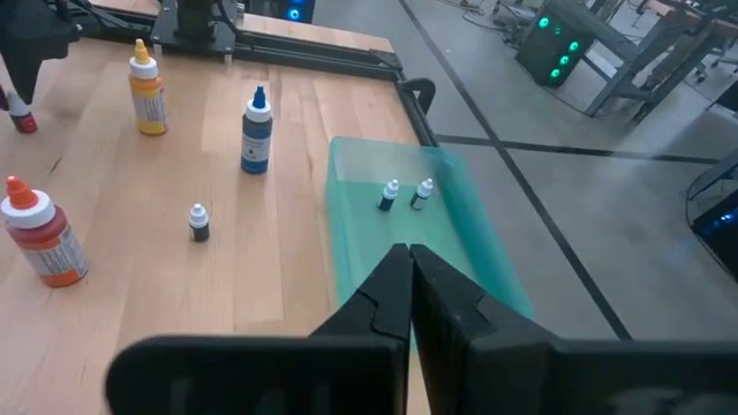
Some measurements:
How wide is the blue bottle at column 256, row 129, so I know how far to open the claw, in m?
The blue bottle at column 256, row 129 is approximately 0.033 meters in width.
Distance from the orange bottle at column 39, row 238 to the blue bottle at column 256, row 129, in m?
Going straight from the blue bottle at column 256, row 129 to the orange bottle at column 39, row 238 covers 0.225 meters.
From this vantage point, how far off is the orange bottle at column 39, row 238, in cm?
The depth of the orange bottle at column 39, row 238 is 28.2 centimeters.
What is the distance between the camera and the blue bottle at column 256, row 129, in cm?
The blue bottle at column 256, row 129 appears at a camera distance of 43.5 centimeters.
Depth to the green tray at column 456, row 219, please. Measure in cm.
The estimated depth of the green tray at column 456, row 219 from the camera is 51.4 centimeters.
